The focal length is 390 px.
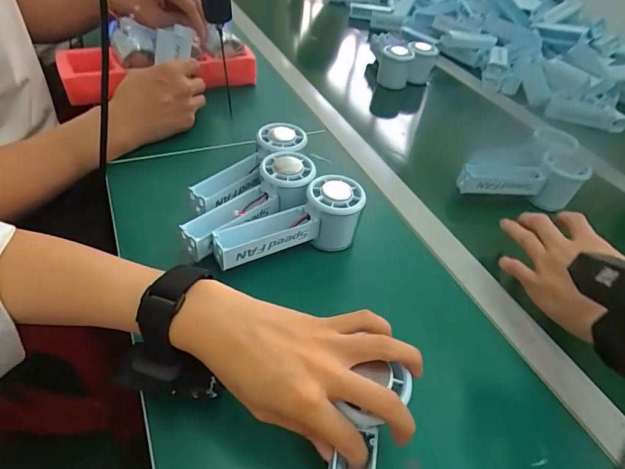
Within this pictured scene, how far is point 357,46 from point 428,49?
146.1 centimetres

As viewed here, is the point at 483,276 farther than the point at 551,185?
No

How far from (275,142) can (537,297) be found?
0.979 ft

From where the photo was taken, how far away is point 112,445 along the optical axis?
87.0 centimetres

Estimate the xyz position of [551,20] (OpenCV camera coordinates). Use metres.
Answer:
(0.472, -0.423, 0.775)

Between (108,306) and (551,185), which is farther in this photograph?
(551,185)

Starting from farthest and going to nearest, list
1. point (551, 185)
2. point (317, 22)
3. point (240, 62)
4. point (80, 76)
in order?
point (317, 22) → point (240, 62) → point (80, 76) → point (551, 185)

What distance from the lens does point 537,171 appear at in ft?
1.582

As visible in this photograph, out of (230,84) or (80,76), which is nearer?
(80,76)

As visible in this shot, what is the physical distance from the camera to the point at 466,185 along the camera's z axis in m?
0.486

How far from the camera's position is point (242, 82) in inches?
25.19

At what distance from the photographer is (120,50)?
1.837 feet

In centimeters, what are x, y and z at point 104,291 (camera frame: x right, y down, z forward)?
(-14.7, 4.0, 27.8)

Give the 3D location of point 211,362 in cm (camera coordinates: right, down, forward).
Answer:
(-6.1, 7.7, 23.5)

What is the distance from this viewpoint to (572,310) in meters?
0.322

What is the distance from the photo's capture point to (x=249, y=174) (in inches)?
16.46

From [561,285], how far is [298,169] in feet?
0.851

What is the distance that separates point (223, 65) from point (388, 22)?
514mm

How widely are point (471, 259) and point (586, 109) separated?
1.461 ft

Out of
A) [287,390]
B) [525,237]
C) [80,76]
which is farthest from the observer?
[80,76]

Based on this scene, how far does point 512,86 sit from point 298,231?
1.944 feet

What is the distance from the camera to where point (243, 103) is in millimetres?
612

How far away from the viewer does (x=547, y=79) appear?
0.701 meters
